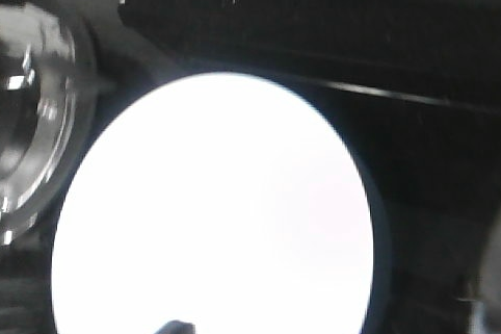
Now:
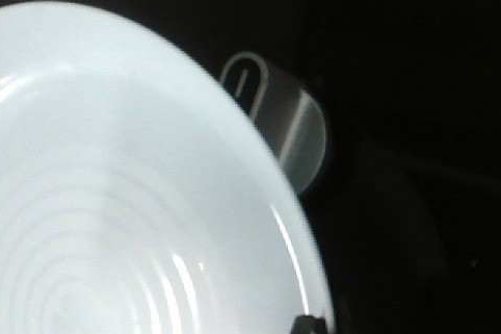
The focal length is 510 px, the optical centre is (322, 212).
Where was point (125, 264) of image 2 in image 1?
out of view
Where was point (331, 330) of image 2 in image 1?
on the gripper
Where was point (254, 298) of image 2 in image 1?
out of view
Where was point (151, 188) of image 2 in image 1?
out of view
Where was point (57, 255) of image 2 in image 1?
out of view
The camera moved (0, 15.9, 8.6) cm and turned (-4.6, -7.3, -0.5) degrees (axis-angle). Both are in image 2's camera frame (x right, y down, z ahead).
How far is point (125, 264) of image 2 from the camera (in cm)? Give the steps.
In image 1: out of view, so can't triangulate
Estimated depth ≈ 13.8 cm
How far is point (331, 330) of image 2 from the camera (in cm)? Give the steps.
In image 1: it moves with the camera, so can't triangulate
Estimated depth ≈ 10.2 cm
